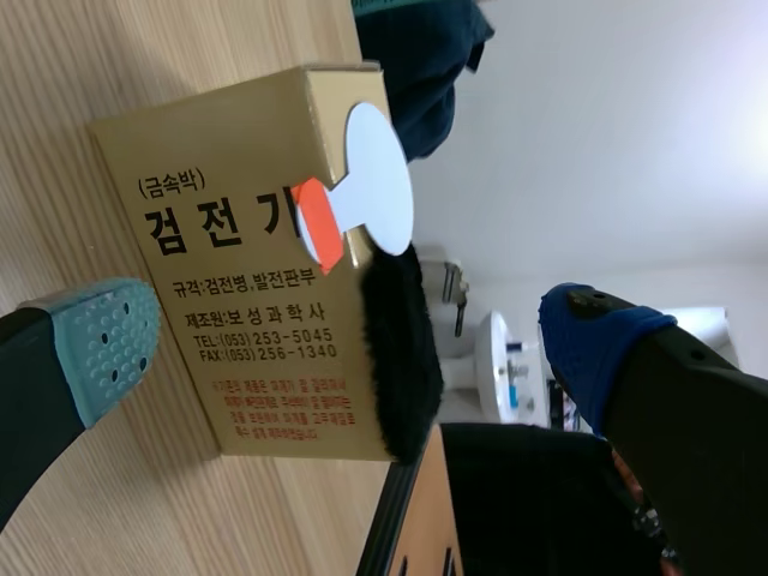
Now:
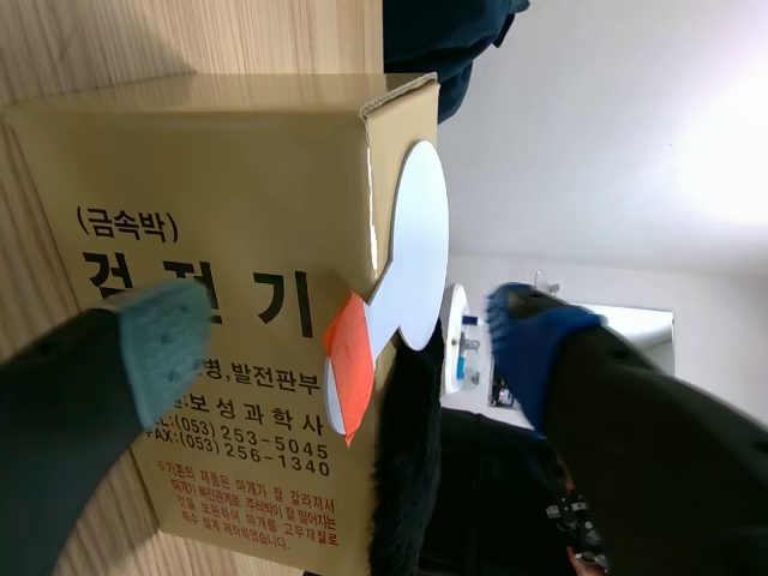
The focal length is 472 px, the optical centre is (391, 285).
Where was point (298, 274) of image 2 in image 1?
[285, 189]
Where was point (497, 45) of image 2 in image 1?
[473, 68]
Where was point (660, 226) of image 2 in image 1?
[686, 218]
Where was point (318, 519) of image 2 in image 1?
[336, 401]
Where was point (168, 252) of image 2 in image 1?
[200, 197]
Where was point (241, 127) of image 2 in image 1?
[233, 94]
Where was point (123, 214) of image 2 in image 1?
[168, 176]
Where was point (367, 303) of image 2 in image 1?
[329, 189]
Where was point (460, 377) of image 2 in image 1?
[514, 405]
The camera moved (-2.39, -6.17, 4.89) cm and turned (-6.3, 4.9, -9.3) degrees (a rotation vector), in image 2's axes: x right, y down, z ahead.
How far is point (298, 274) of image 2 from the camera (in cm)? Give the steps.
Same point in image 1: (285, 189)
Lens distortion: small
Without the rotation = (285, 189) rotated by (6.3, -4.9, 9.3) degrees = (260, 111)
Shift in y = 111 - 274 = -163 px
Pixels from centre = 111 - 285 = -174 px
Depth = (focal length * move down - pixels from centre * move ahead) / shift = (472 * (-6.17) - (-174) * 4.89) / (-163) = (-2912.24 - (-850.86)) / (-163) = -2061.38 / (-163) = 12.6 cm
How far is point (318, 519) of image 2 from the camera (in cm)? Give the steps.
Same point in image 1: (336, 401)
Lens distortion: small
Without the rotation = (336, 401) rotated by (6.3, -4.9, 9.3) degrees = (282, 335)
Shift in y = 335 - 519 = -184 px
Pixels from centre = 335 - 285 = 50 px
Depth = (focal length * move down - pixels from centre * move ahead) / shift = (472 * (-6.17) - 50 * 4.89) / (-184) = (-2912.24 - 244.5) / (-184) = -3156.74 / (-184) = 17.2 cm
